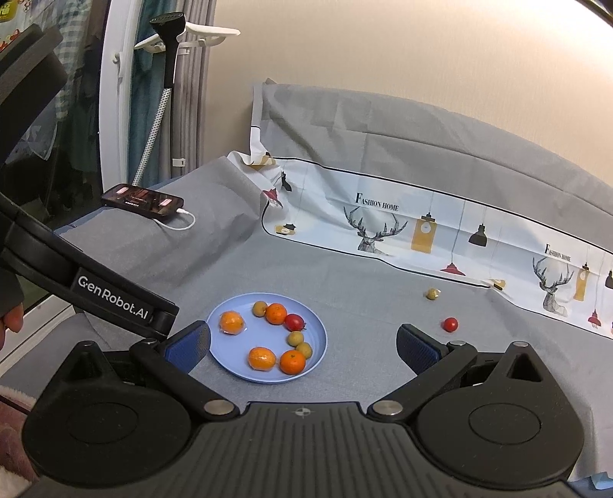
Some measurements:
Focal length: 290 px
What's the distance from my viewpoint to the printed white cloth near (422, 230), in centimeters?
approximately 77 centimeters
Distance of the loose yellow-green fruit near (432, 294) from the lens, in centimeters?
approximately 60 centimeters
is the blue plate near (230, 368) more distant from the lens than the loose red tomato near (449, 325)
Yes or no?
no
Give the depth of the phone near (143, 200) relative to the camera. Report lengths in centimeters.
approximately 45 centimeters
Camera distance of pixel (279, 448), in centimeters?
approximately 4 centimeters
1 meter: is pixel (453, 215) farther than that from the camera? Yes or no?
no
